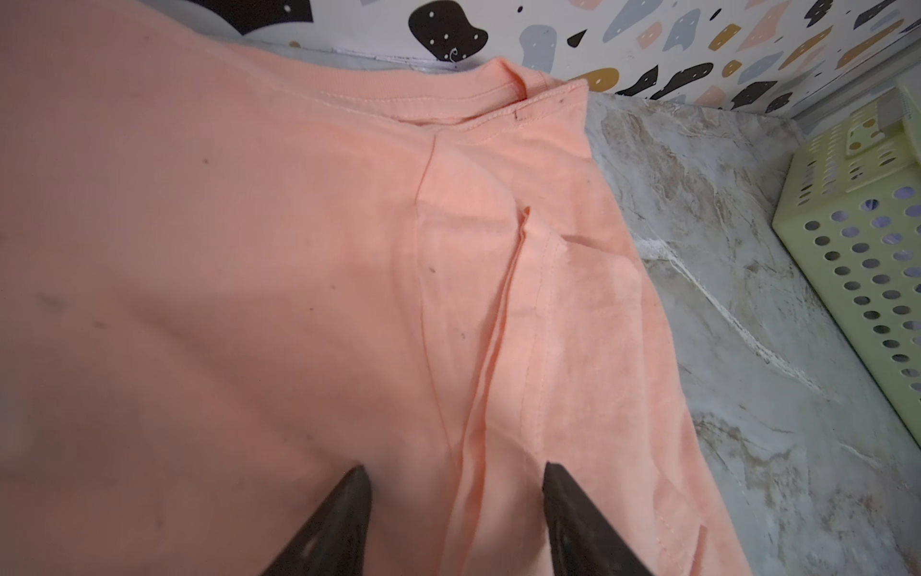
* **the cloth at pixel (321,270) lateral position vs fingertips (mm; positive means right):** -43
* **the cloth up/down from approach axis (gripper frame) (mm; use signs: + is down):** -48
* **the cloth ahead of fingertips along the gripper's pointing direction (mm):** 40
